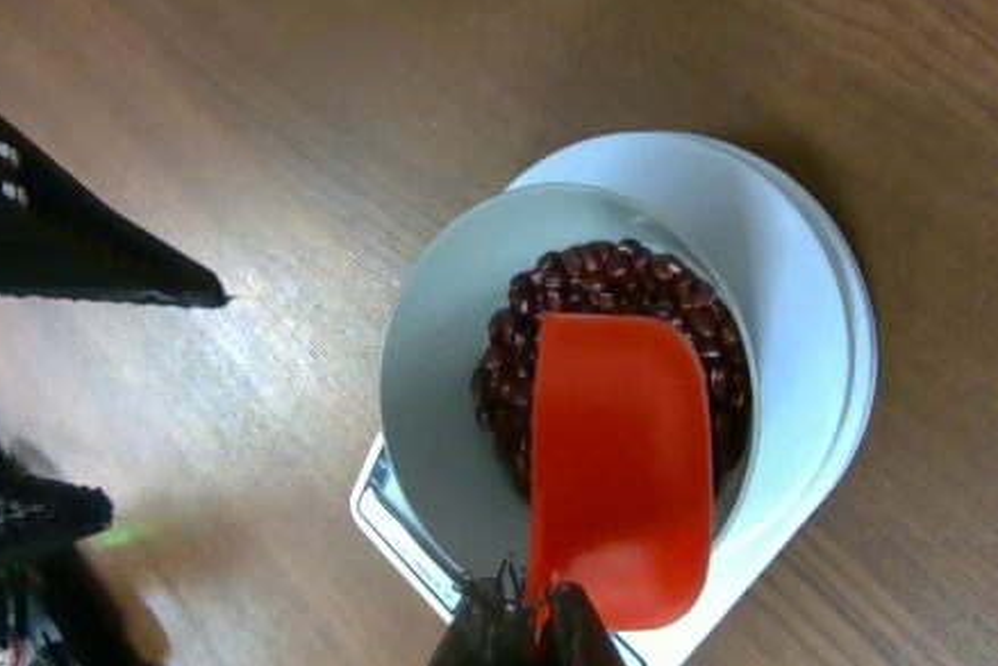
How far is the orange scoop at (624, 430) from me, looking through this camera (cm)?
approximately 12 centimetres

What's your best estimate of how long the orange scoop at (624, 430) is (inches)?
approximately 2 inches

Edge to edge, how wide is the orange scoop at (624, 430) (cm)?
approximately 3 centimetres

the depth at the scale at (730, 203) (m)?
approximately 0.22 metres

